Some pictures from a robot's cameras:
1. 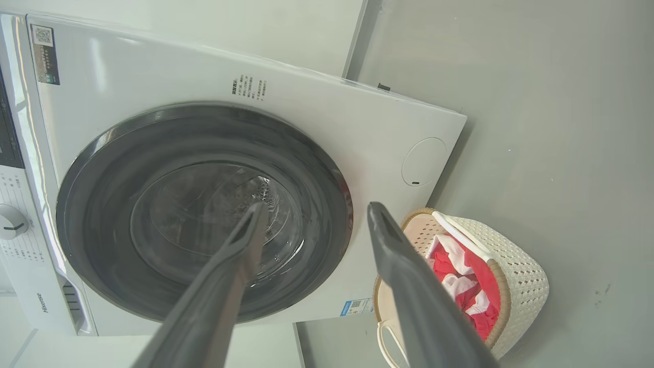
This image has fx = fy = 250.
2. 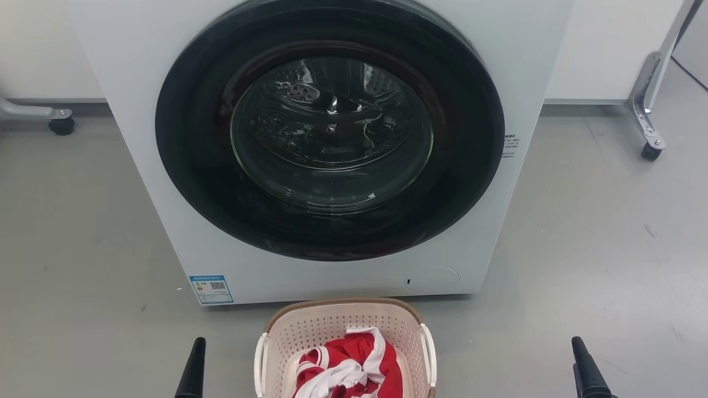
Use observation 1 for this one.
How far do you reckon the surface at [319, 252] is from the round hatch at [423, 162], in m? 0.287 m
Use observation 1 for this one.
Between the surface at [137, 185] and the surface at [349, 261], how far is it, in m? 0.444 m
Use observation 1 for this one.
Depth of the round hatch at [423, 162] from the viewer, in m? 0.518 m
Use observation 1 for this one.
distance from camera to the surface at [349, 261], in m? 0.602 m
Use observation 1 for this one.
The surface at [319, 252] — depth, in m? 0.521 m
